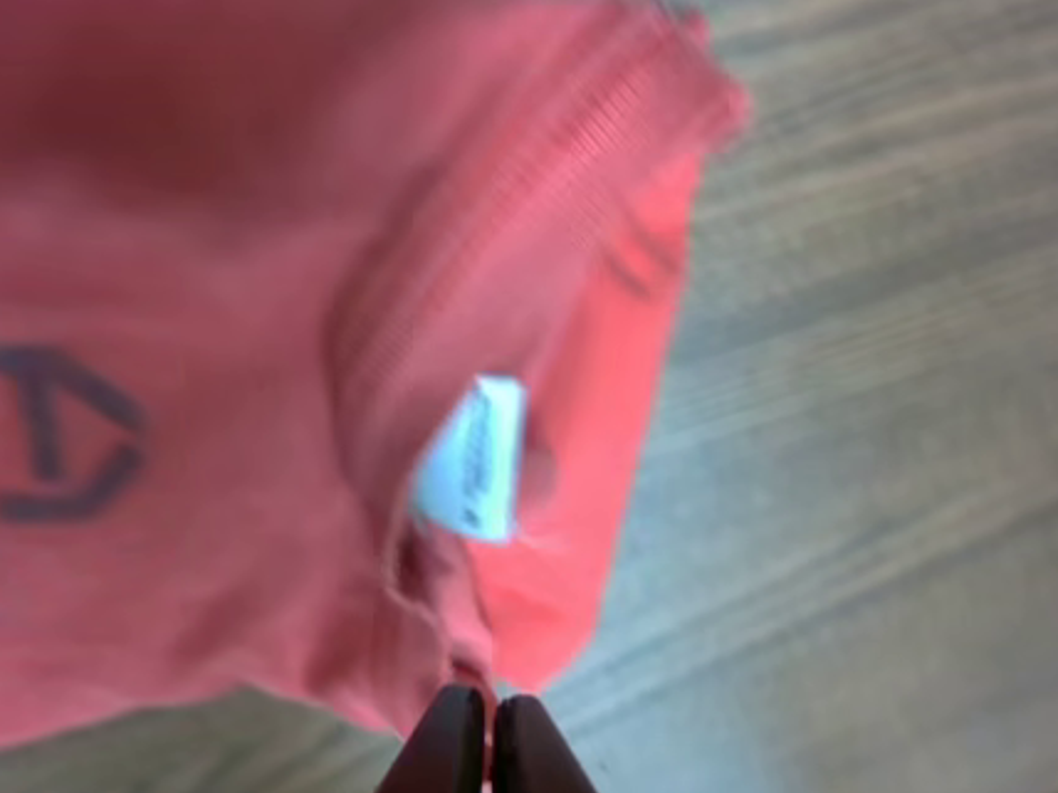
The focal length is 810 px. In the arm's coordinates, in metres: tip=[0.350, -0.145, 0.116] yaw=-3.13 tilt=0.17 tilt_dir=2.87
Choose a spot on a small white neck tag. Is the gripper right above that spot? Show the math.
Small white neck tag: at (468, 480)
Spot straight below the gripper: (439, 473)
Offset right in the image ≈ 0.005 m
Offset up in the image ≈ -0.001 m
Image right, in the arm's axes = (cos(yaw), sin(yaw)) = (cos(-3.13), sin(-3.13)) = (-1.000, -0.012)
Image up, in the arm's axes = (-sin(yaw), cos(yaw)) = (0.012, -1.000)
Move = offset right * image right + offset up * image up = 0.005 * (-1.000, -0.012) + (-0.001) * (0.012, -1.000) = (-0.005, 0.001) m
Target = tip + move = (0.350, -0.145) + (-0.005, 0.001) = (0.345, -0.144) m
Length of the move = sqrt((-0.005)^2 + 0.001^2) = 0.005 m
Lined up (within 0.02 m)? 0.005 < 0.02, so yes
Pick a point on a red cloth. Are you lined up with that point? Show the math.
Red cloth: at (137, 243)
Spot straight below the gripper: (439, 473)
Offset right in the image ≈ -0.048 m
Offset up in the image ≈ 0.041 m
Image right, in the arm's axes = (cos(yaw), sin(yaw)) = (cos(-3.13), sin(-3.13)) = (-1.000, -0.012)
Image up, in the arm's axes = (-sin(yaw), cos(yaw)) = (0.012, -1.000)
Move = offset right * image right + offset up * image up = -0.048 * (-1.000, -0.012) + 0.041 * (0.012, -1.000) = (0.048, -0.040) m
Target = tip + move = (0.350, -0.145) + (0.048, -0.040) = (0.398, -0.185) m
Length of the move = sqrt(0.048^2 + (-0.040)^2) = 0.062 m
Lined up (within 0.02 m)? 0.062 >= 0.02, so no
